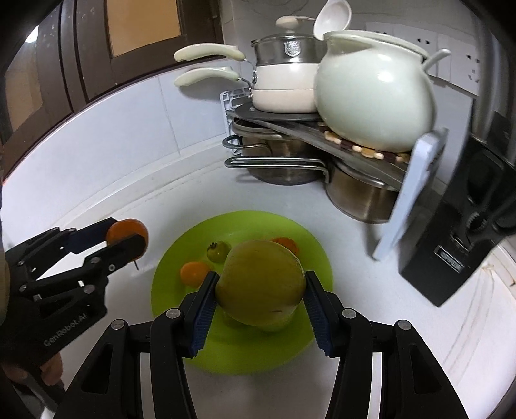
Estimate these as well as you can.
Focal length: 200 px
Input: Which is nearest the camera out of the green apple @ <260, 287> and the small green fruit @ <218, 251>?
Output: The green apple
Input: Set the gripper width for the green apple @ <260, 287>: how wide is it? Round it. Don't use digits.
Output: Four centimetres
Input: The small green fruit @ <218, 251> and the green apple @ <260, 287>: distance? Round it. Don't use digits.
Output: Sixteen centimetres
